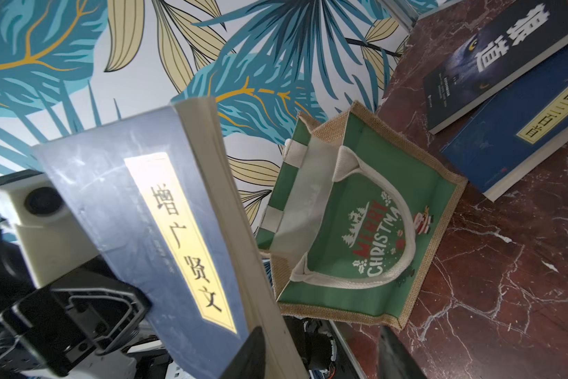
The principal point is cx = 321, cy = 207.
Input: Along the camera's axes (x right, y down, z forward), how many inches is the blue book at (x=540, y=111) from the gripper's fingertips in x, in y, and in z? Make each value positive if it lies on that axis's positive side of the fingertips.
Output: (11.4, -6.4, 8.3)
Input: I'm trying to figure out where the white handle is compared to the tips of the gripper fingers. Can you give me x, y, z in inches? The axes follow the camera: x right, y down, z forward.
Output: (1.3, -3.7, 6.7)
